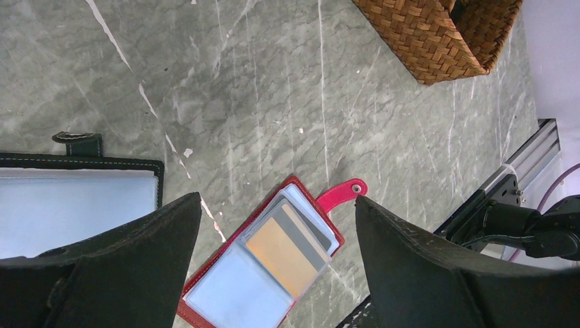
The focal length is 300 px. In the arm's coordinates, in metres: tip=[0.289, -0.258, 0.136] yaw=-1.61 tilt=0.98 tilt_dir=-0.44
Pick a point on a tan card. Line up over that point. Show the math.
Tan card: at (277, 256)
Where the gripper would land: (211, 182)
Gap right in the image ≈ 0.062 m
Gap up in the image ≈ -0.072 m
Image right, in the arm's axes = (cos(yaw), sin(yaw)) = (cos(-1.61), sin(-1.61)) = (-0.039, -0.999)
Image up, in the arm's axes = (-sin(yaw), cos(yaw)) = (0.999, -0.039)
Move = gap right × image right + gap up × image up = 0.062 × (-0.039, -0.999) + (-0.072) × (0.999, -0.039) = (-0.074, -0.059) m
Target = tip + move = (0.289, -0.258) + (-0.074, -0.059) = (0.215, -0.317) m
Distance to move = √((-0.074)² + (-0.059)²) = 0.095 m
Lined up already (within 0.02 m)? 0.095 ≥ 0.02, so no
